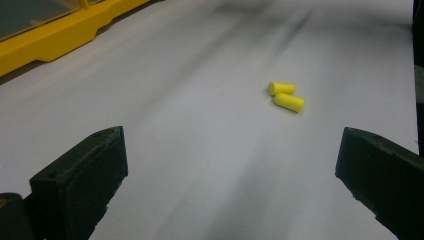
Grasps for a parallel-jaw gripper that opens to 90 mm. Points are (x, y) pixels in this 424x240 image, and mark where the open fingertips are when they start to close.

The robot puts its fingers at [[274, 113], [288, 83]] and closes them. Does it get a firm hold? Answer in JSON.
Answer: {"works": true}

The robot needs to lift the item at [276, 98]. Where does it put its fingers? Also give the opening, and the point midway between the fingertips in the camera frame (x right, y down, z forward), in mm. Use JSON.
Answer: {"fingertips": [[260, 101], [305, 100]], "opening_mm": 45, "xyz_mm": [66, -18, 199]}

